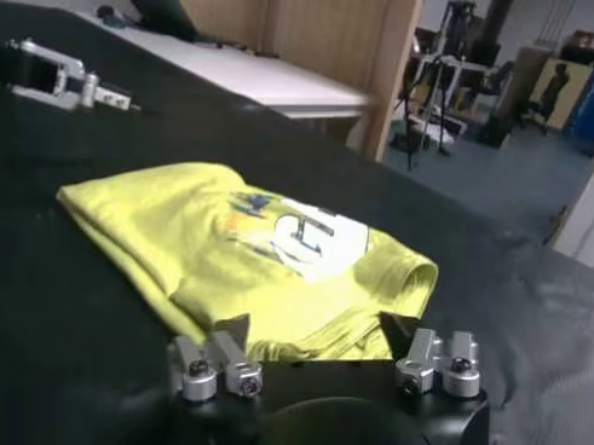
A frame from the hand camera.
lens-to-shirt near [246, 243] distance: 12.3 inches
the spot at [381, 289] distance from lens: 12.4 inches
the spot at [254, 190] depth estimate: 15.4 inches
the spot at [523, 226] depth (from camera): 108.9 inches
viewer distance to the spot at [228, 232]: 12.6 inches
Euclidean the spot at [228, 232]–the shirt near [246, 243]: 0.7 inches
